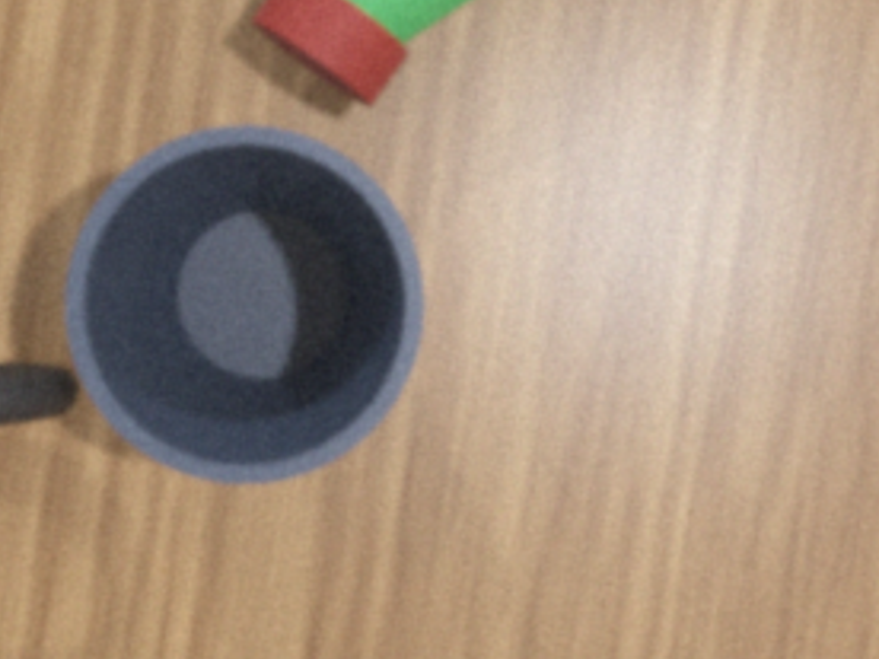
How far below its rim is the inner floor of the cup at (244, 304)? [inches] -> 3.0 inches.
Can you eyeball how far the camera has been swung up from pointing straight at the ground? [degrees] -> 5 degrees.
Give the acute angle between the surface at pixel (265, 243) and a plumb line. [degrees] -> 90 degrees.
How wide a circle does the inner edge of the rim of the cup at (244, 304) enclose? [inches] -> 2.1 inches.
